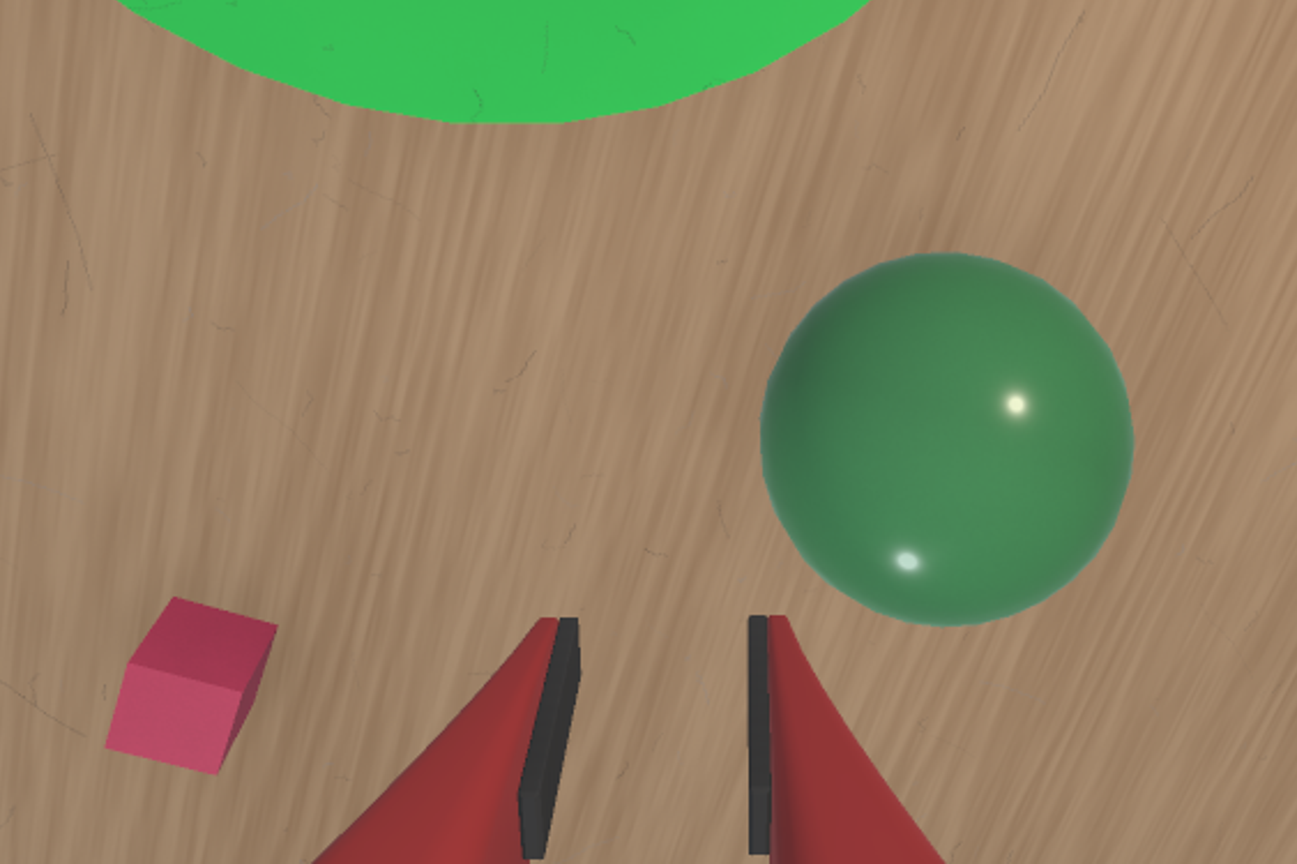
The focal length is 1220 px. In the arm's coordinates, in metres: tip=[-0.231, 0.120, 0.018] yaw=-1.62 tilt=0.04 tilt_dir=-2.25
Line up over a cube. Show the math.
Cube: at (190, 685)
Spot straight below the gripper: (678, 345)
Offset right in the picture ≈ -0.097 m
Offset up in the picture ≈ -0.063 m
Picture right, in the arm's axes = (cos(yaw), sin(yaw)) = (cos(-1.62), sin(-1.62)) = (-0.049, -0.999)
Picture up, in the arm's axes = (-sin(yaw), cos(yaw)) = (0.999, -0.049)
Move = offset right × picture right + offset up × picture up = -0.097 × (-0.049, -0.999) + (-0.063) × (0.999, -0.049) = (-0.058, 0.100) m
Target = tip + move = (-0.231, 0.120) + (-0.058, 0.100) = (-0.289, 0.220) m
Length of the move = √((-0.058)² + 0.100²) = 0.116 m
Lined up to begin with (within 0.02 m)? 0.116 ≥ 0.02, so no
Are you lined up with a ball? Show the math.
Ball: at (945, 438)
Spot straight below the gripper: (678, 345)
Offset right in the picture ≈ 0.043 m
Offset up in the picture ≈ 0.011 m (measured parallel to the ground, though from here the point appears below the landing spot)
Picture right, in the arm's axes = (cos(yaw), sin(yaw)) = (cos(-1.62), sin(-1.62)) = (-0.049, -0.999)
Picture up, in the arm's axes = (-sin(yaw), cos(yaw)) = (0.999, -0.049)
Move = offset right × picture right + offset up × picture up = 0.043 × (-0.049, -0.999) + 0.011 × (0.999, -0.049) = (0.009, -0.043) m
Target = tip + move = (-0.231, 0.120) + (0.009, -0.043) = (-0.222, 0.077) m
Length of the move = √(0.009² + (-0.043)²) = 0.044 m
Lined up (within 0.02 m)? 0.044 ≥ 0.02, so no
